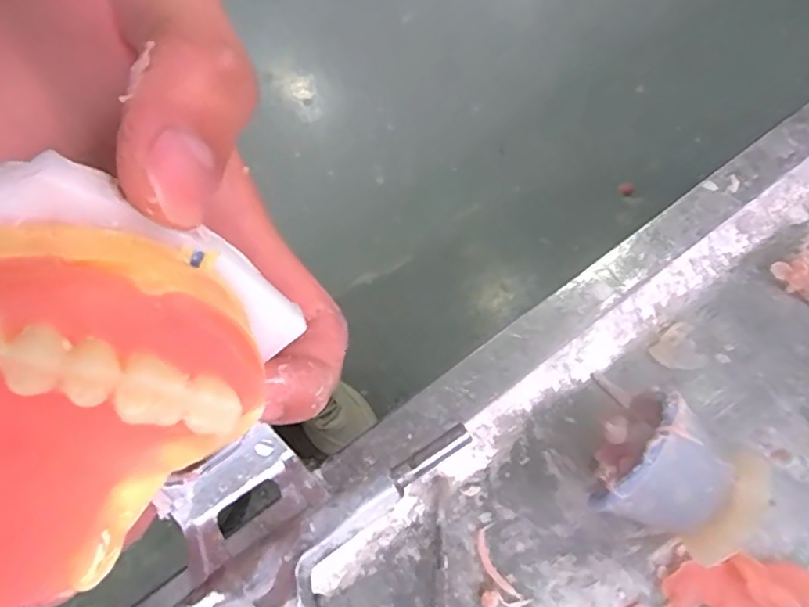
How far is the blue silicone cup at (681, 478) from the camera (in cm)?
18.0
